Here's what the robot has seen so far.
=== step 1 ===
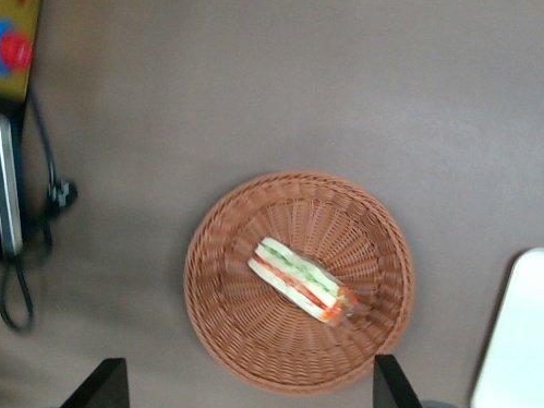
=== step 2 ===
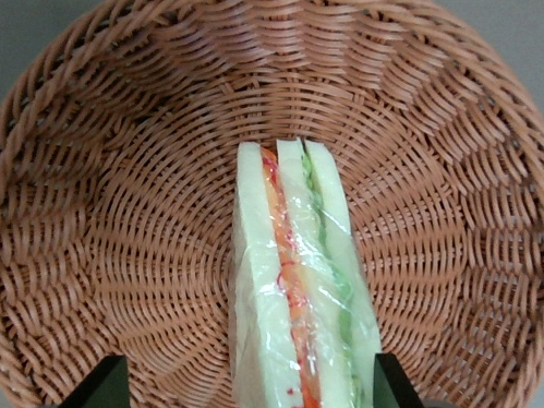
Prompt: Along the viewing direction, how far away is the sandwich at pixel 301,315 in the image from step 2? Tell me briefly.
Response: Approximately 6.3 inches.

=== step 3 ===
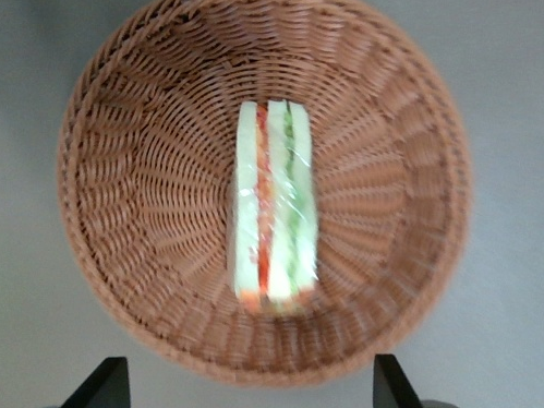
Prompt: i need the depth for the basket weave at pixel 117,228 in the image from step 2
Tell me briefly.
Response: I'd say 9.6 inches.

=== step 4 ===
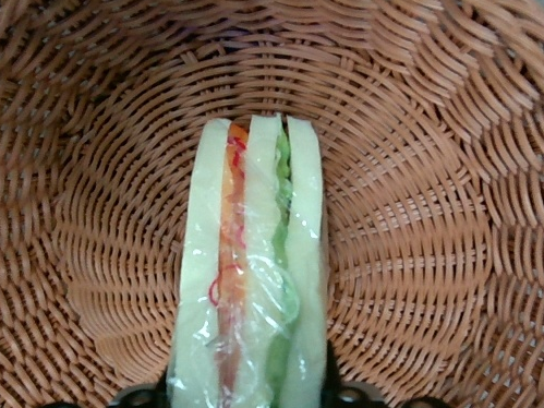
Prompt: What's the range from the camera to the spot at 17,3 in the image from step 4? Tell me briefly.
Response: Around 6.3 inches.

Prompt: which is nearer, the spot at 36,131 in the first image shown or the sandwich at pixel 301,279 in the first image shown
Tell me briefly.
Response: That would be the sandwich at pixel 301,279 in the first image shown.

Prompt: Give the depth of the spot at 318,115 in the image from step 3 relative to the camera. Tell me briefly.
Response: About 12.4 inches from the camera.

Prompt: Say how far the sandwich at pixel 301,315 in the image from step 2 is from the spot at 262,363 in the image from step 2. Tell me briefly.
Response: Close to 0.9 inches.

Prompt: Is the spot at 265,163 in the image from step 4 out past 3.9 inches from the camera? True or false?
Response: True.

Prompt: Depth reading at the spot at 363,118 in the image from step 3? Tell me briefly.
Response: Estimated at 12.2 inches.

